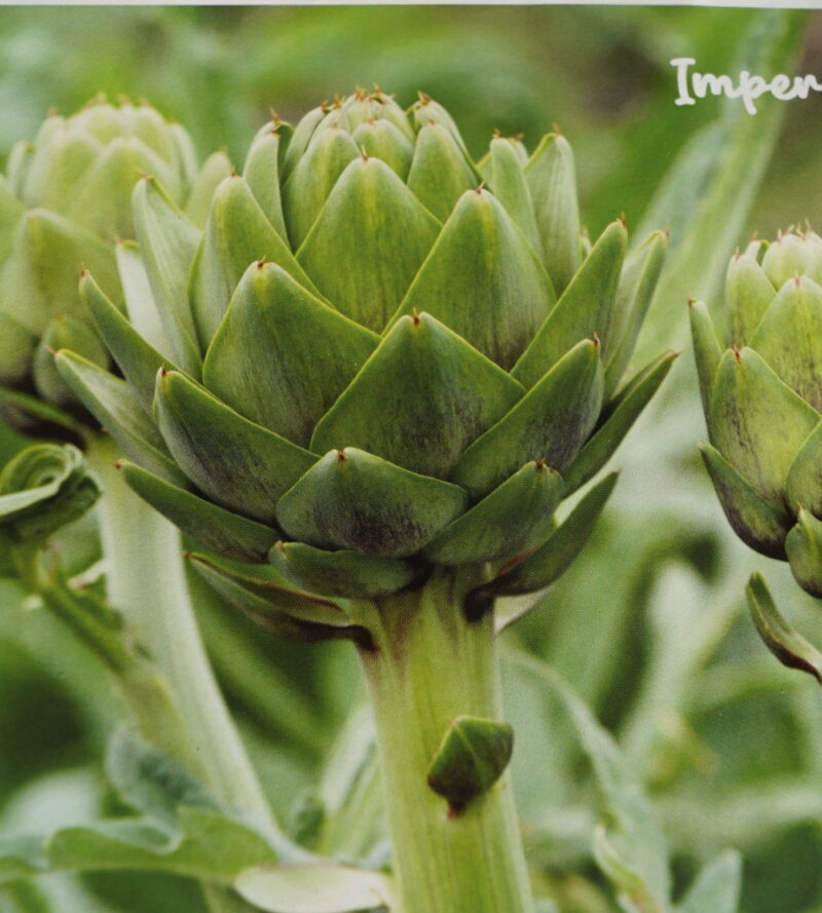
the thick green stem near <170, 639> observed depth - 442 millimeters
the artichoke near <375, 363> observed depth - 342 millimeters
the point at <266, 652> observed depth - 497 millimeters
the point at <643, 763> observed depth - 496 millimeters
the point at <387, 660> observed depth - 383 millimeters
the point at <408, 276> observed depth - 354 millimeters
